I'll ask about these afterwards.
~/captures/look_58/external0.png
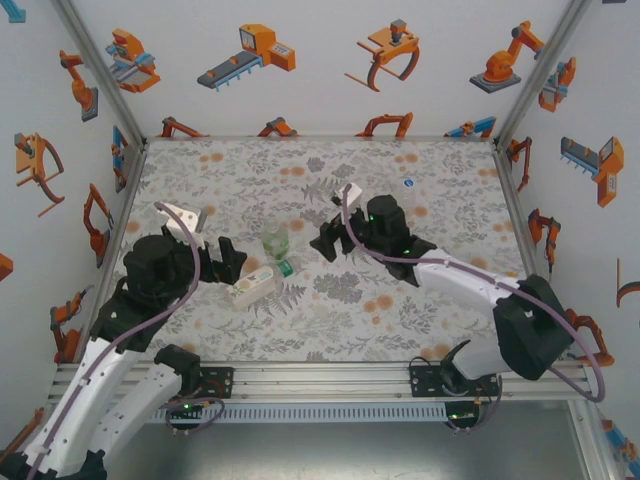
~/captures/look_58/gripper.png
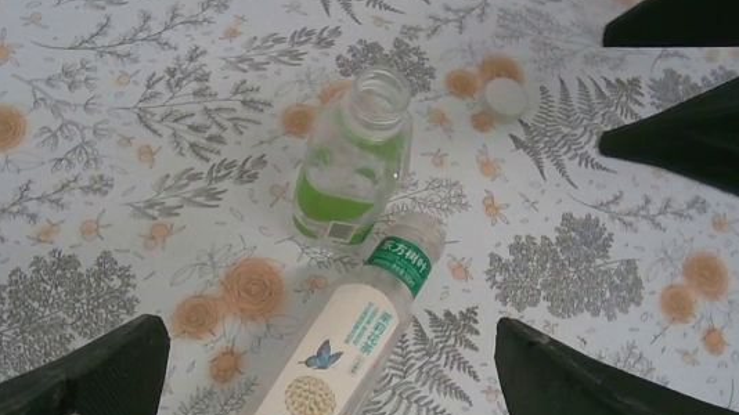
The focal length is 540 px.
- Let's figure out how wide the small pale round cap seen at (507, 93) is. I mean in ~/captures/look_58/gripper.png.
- I'd say 3.8 centimetres.
